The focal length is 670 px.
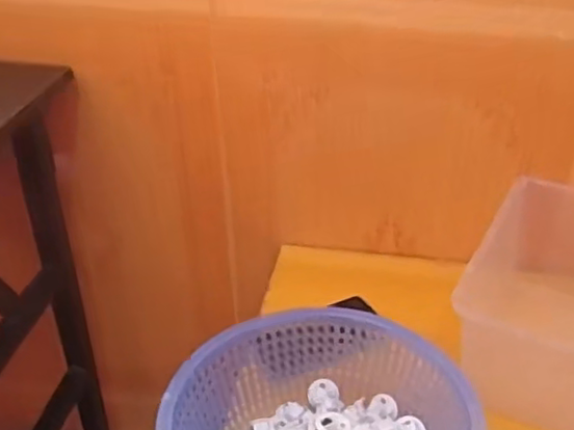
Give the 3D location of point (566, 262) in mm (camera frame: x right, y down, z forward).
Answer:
(362, 61, 842)

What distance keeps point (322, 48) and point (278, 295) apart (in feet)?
1.008

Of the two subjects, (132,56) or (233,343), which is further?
(132,56)

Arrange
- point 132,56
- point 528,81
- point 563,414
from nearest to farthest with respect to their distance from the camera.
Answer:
point 563,414, point 528,81, point 132,56

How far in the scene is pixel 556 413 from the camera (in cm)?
63.5

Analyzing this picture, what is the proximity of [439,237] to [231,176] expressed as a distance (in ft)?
0.951

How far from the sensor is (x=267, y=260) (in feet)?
3.236

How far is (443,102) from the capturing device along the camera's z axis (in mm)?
806

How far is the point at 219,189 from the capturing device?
0.934 metres

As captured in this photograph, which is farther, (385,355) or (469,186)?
(469,186)

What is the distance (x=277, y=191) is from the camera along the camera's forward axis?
0.919m

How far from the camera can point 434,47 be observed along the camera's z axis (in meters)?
0.781

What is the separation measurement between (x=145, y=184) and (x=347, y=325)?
1.325 ft

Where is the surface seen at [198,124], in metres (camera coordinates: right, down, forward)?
(-0.111, -0.113, 0.883)

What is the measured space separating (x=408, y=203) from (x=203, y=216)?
291mm

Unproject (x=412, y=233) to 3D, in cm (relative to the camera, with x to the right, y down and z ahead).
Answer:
(16.9, 2.5, 89.0)

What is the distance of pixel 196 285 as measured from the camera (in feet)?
3.400

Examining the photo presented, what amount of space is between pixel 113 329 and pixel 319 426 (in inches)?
23.23

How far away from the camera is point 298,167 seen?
0.887m

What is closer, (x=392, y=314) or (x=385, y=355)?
(x=385, y=355)

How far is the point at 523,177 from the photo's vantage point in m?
0.820

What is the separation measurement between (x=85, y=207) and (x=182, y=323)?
239 millimetres

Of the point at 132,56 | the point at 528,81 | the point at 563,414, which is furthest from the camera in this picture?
the point at 132,56
